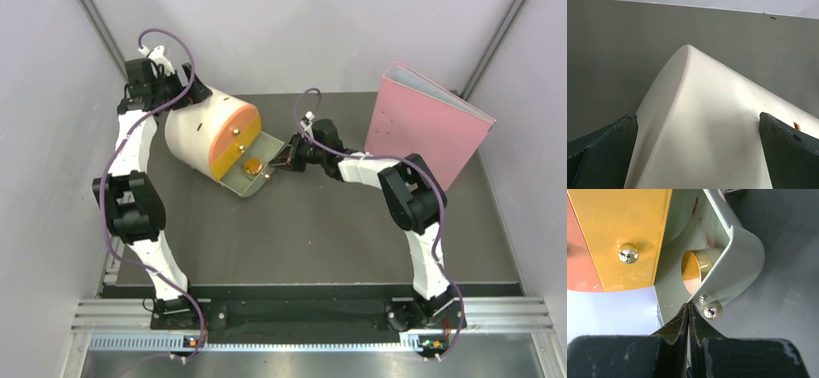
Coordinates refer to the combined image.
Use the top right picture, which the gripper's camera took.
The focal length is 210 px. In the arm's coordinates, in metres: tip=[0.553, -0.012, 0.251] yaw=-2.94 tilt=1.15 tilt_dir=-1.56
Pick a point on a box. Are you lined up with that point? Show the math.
Box: at (703, 145)
Spot straight below the gripper: (696, 118)
Gap right in the picture ≈ -0.006 m (measured in the arm's xy plane; from this camera angle, the point appears right of the landing spot)
Gap up in the picture ≈ -0.018 m
Picture right, in the arm's axes = (cos(yaw), sin(yaw)) = (cos(-2.94), sin(-2.94)) = (-0.980, -0.200)
Picture up, in the arm's axes = (-sin(yaw), cos(yaw)) = (0.200, -0.980)
Move = gap right × picture right + gap up × picture up = -0.006 × (-0.980, -0.200) + (-0.018) × (0.200, -0.980) = (0.002, 0.019) m
Target = tip + move = (0.553, -0.012) + (0.002, 0.019) = (0.555, 0.007) m
Distance to move = √(0.002² + 0.019²) = 0.019 m
Lined up (within 0.02 m)? 0.019 < 0.02, so yes
